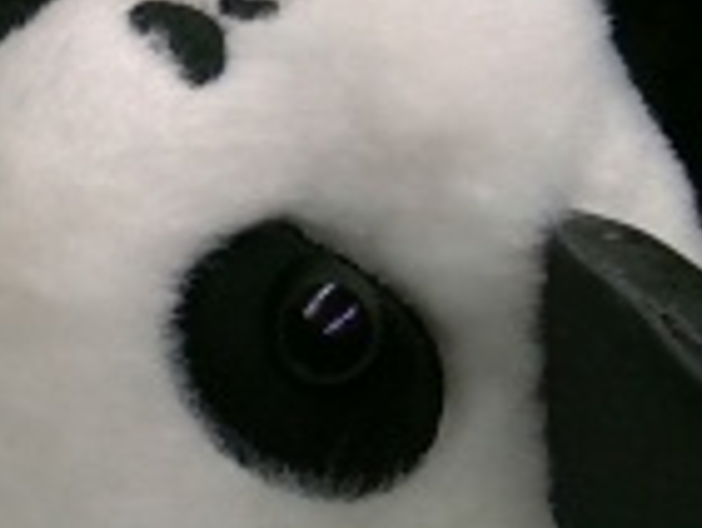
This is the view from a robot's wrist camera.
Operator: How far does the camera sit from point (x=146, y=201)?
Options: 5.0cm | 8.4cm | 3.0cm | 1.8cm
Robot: 8.4cm
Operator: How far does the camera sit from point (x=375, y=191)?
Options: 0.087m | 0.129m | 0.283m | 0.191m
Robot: 0.087m
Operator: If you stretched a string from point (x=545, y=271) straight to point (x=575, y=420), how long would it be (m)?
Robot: 0.012m
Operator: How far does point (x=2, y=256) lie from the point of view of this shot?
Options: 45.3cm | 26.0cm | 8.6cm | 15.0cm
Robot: 8.6cm
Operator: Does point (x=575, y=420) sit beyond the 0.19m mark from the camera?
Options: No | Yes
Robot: No
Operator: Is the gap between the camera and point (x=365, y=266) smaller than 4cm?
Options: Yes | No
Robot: No
